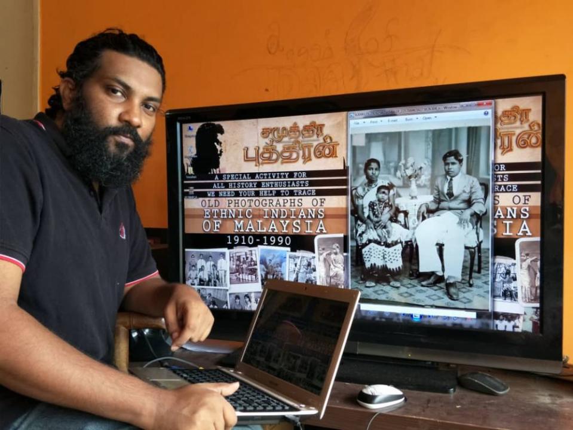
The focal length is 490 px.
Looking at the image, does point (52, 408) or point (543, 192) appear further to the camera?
point (543, 192)

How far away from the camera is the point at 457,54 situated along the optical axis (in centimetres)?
140

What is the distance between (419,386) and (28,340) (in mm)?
749

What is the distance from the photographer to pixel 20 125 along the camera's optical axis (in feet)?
3.12

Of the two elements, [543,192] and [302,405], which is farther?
[543,192]

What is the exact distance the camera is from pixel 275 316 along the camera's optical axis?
1033 mm

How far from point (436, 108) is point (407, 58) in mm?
415

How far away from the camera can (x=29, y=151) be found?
92 cm

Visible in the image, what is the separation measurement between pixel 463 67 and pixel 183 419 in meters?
1.18

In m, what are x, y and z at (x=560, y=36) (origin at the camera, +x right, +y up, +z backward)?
(0.74, 0.48, -1.31)

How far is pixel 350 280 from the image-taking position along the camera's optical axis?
1.19 meters

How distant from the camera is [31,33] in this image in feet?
6.60

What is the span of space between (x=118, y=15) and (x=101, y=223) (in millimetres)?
1117

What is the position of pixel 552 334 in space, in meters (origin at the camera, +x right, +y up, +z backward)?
(0.56, -0.25, -1.03)

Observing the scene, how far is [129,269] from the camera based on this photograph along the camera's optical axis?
4.27 ft

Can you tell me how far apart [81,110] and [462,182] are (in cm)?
87

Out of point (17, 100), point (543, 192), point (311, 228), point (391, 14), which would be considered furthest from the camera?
point (17, 100)

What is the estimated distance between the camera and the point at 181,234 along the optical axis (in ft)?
4.48

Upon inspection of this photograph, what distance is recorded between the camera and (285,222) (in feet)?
4.13

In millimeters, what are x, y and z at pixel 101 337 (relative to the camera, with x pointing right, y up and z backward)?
(-408, -270, -1084)

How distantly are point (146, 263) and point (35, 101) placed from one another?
114 centimetres

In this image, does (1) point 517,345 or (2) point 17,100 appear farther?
(2) point 17,100

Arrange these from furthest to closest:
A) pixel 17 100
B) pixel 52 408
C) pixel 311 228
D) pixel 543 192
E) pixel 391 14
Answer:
pixel 17 100
pixel 391 14
pixel 311 228
pixel 543 192
pixel 52 408
